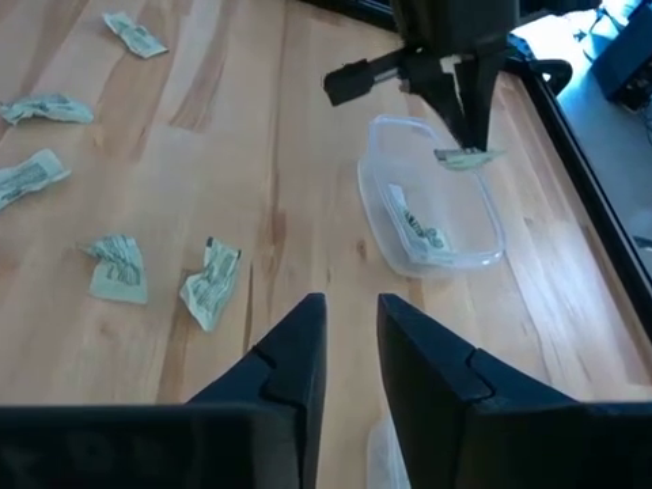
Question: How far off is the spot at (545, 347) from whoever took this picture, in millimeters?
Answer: 347 mm.

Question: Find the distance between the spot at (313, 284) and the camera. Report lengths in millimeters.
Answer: 307 mm.

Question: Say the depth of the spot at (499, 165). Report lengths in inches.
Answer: 18.8 in.

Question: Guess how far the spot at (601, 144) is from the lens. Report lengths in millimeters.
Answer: 2623 mm.

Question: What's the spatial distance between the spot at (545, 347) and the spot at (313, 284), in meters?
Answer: 0.192 m.

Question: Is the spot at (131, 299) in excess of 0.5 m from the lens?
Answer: No.

